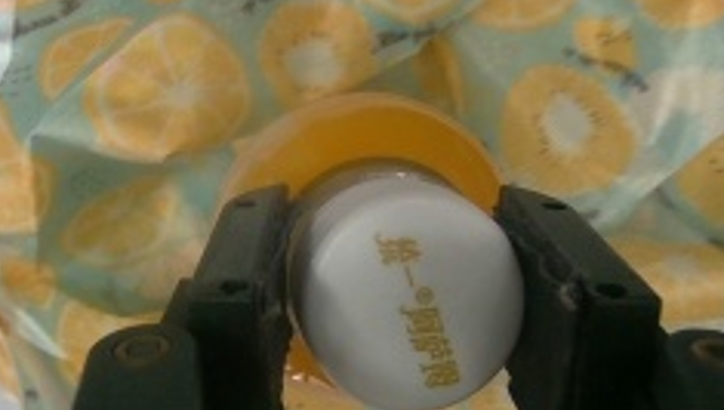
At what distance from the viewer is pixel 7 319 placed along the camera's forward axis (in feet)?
0.757

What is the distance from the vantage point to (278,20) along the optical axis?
21.0 centimetres

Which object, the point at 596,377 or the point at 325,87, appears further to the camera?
the point at 325,87

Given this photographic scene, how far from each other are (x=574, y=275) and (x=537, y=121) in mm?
159

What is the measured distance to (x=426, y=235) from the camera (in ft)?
0.292

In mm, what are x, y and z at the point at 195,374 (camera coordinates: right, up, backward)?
(-17, -17, -67)

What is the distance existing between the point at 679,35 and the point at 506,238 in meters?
0.164

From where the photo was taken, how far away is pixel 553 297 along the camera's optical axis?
0.273 ft

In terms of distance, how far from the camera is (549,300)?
85 mm

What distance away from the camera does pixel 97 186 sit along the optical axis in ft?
0.745

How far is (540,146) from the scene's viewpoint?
0.764 ft

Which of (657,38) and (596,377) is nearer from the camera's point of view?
(596,377)

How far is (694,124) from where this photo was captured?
0.733 feet

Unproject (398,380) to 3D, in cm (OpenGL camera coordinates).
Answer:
(0.5, -2.3, -9.0)

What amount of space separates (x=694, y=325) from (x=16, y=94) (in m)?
0.218

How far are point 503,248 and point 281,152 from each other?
0.166ft

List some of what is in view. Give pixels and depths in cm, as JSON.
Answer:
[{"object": "white cap", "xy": [408, 312], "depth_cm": 8.9}, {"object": "citrus-print cloth bag", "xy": [183, 87], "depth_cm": 18.6}]

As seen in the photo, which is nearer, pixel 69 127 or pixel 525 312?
pixel 525 312
